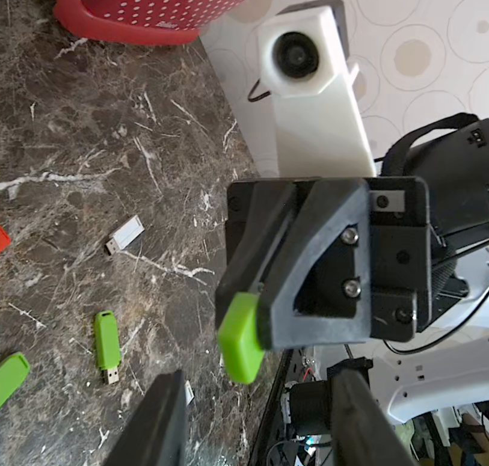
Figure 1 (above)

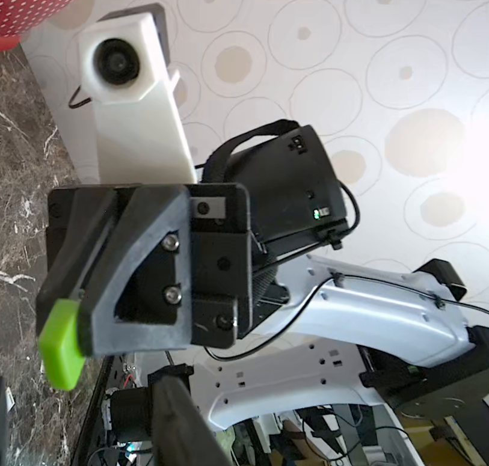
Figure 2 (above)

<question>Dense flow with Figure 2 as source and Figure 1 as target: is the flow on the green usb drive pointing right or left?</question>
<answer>Right</answer>
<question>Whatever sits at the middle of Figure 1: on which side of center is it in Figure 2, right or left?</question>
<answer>Left</answer>
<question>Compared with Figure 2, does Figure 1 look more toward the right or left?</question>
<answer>Left</answer>
